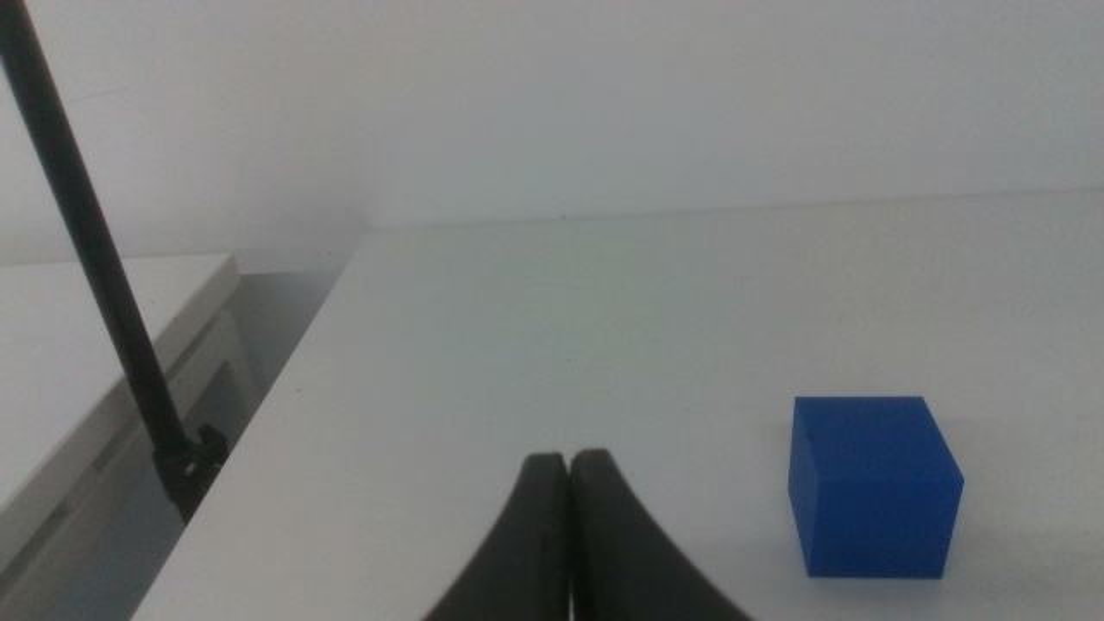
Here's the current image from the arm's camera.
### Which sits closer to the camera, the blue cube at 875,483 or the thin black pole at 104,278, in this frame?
The blue cube.

